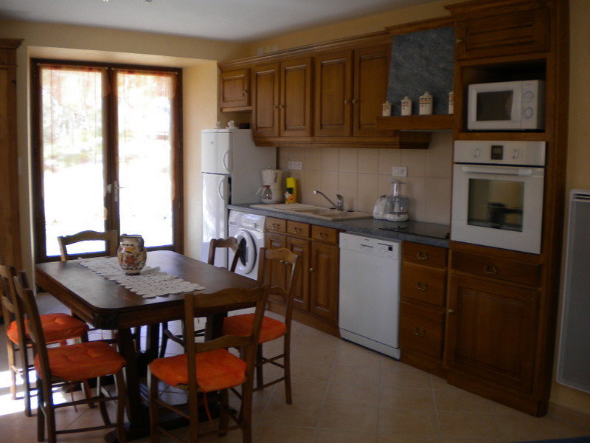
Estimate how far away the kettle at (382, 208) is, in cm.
456.5
